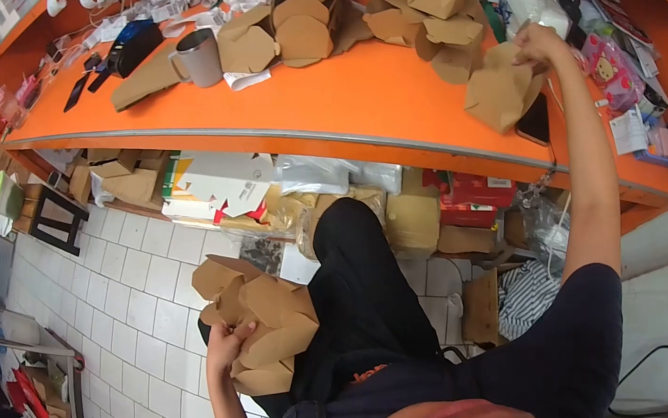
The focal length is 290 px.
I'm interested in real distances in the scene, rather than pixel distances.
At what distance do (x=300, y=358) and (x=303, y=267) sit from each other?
2.353 feet

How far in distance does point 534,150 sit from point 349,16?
521 millimetres

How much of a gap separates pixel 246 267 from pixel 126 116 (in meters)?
0.461

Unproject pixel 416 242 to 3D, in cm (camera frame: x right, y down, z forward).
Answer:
(26.5, 11.0, 91.0)

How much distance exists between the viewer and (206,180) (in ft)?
3.435

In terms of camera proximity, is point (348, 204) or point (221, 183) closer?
point (348, 204)

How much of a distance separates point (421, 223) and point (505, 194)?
0.305 metres

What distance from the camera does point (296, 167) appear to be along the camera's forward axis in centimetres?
96.1

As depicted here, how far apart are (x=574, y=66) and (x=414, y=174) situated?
75.5 centimetres

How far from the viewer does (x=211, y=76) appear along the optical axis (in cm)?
52.1

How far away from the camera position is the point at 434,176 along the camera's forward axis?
86.3 cm

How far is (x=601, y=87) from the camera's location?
1.550 ft

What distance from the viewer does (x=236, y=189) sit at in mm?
1048

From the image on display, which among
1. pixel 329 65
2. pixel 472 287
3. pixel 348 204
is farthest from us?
pixel 472 287

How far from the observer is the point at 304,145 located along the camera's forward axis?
40.05 inches

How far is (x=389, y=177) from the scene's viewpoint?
93.3cm

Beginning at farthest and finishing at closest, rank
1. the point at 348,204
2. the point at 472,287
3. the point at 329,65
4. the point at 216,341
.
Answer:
the point at 472,287, the point at 348,204, the point at 329,65, the point at 216,341

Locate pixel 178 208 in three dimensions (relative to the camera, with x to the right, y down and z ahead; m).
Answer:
(-0.655, 0.002, 1.098)

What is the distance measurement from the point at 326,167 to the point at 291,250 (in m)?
0.476

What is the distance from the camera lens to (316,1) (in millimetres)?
399

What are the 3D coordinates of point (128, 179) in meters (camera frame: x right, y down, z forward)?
(-0.953, -0.124, 1.090)

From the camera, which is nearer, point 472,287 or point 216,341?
point 216,341
